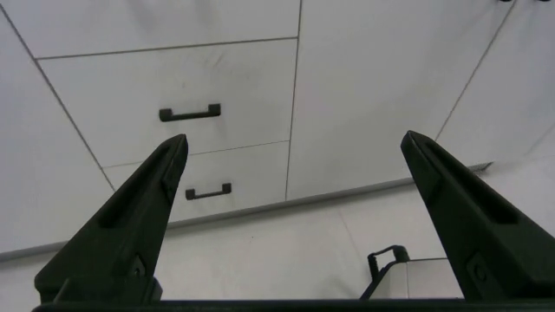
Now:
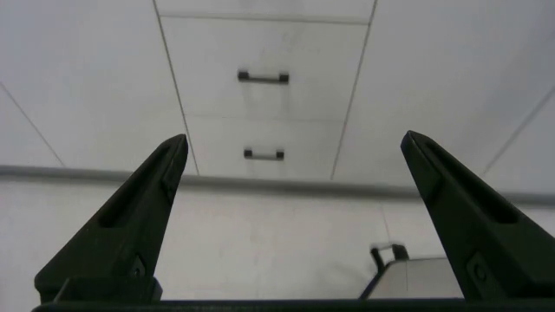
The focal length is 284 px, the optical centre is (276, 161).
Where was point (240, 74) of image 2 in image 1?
[162, 112]
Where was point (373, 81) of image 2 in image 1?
[311, 95]
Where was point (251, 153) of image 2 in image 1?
[194, 193]
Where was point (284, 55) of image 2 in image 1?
[210, 85]
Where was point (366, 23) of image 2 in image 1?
[295, 37]
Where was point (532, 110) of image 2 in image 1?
[459, 98]
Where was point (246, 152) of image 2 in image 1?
[188, 192]
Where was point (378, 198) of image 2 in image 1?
[335, 204]
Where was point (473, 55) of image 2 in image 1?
[403, 56]
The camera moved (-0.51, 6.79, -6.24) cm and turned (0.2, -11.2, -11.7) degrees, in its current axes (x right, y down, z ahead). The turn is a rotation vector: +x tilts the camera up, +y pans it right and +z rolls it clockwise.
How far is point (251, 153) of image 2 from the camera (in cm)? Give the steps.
Same point in image 1: (194, 193)
Lens distortion: small
Corrected for the turn = (194, 193) rotated by (-0.2, 11.2, 11.7) degrees = (247, 182)
Shift in y = 182 − 153 = 29 px
Pixels from centre = 182 − 161 = 21 px
Depth = (focal length × move down − pixels from centre × move ahead) ÷ shift = (284 × 6.79 − 21 × (-6.24)) ÷ 29 = (1928.36 − (-131.04)) ÷ 29 = 2059.4 ÷ 29 = 71.0 cm
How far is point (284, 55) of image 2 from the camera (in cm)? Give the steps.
Same point in image 1: (210, 85)
Lens distortion: small
Corrected for the turn = (210, 85) rotated by (-0.2, 11.2, 11.7) degrees = (282, 82)
Shift in y = 82 − 55 = 27 px
Pixels from centre = 82 − 161 = -79 px
Depth = (focal length × move down − pixels from centre × move ahead) ÷ shift = (284 × 6.79 − (-79) × (-6.24)) ÷ 27 = (1928.36 − 492.96) ÷ 27 = 1435.4 ÷ 27 = 53.2 cm
